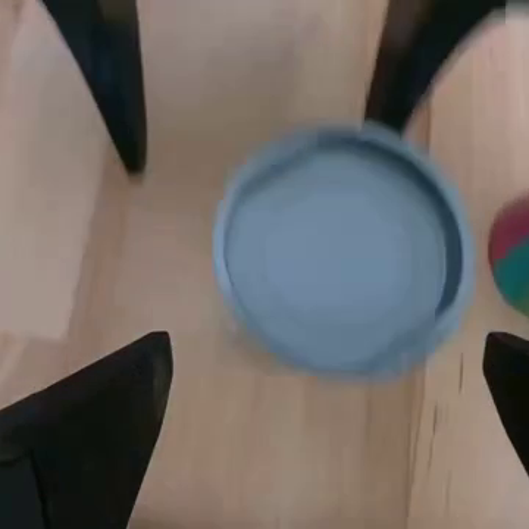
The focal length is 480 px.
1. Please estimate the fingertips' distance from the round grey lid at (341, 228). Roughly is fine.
About 3 cm.
